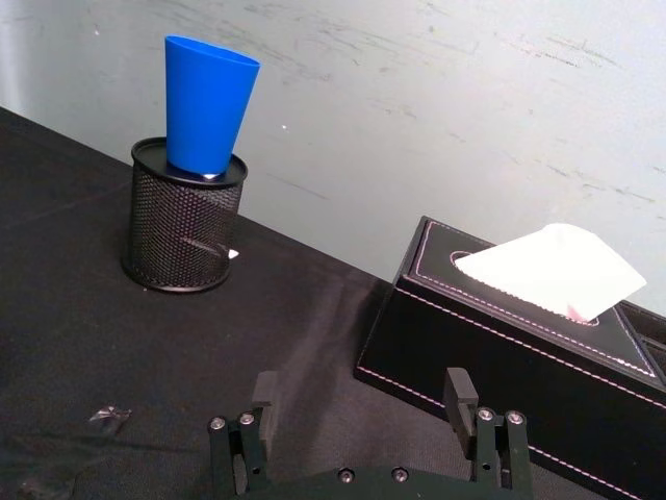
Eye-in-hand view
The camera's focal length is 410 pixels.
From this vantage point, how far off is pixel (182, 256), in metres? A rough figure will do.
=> 0.31 metres
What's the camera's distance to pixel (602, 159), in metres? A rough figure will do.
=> 0.55 metres
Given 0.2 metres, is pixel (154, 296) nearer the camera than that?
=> No
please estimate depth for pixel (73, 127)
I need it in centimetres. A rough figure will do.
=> 86 centimetres
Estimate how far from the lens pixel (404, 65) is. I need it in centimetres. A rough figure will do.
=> 59 centimetres
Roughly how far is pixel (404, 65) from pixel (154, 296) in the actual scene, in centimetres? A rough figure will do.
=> 48 centimetres
